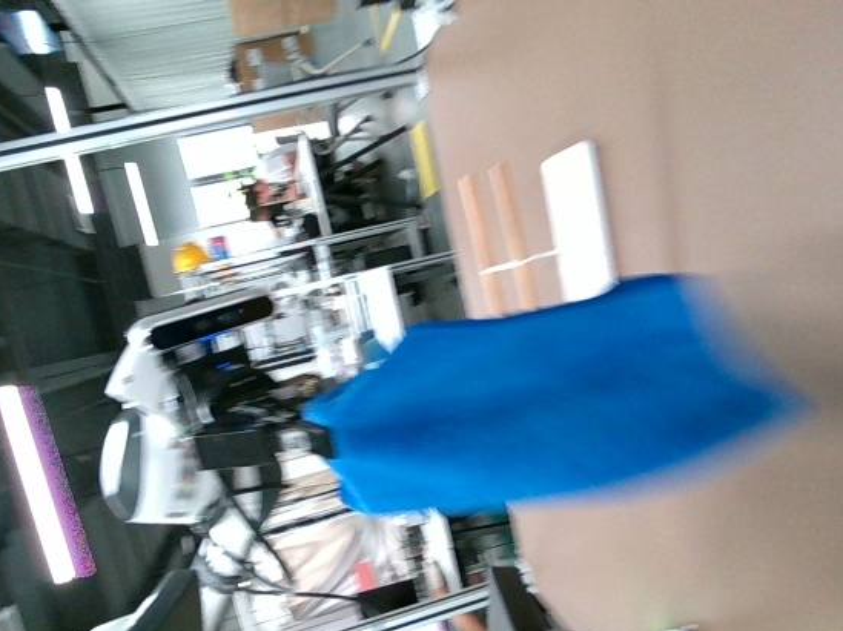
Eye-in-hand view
(1) Fingertips: closer than 300 millimetres to the towel located at column 547, row 406? Return JSON.
Solution: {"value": true}
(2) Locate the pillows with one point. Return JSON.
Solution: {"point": null}
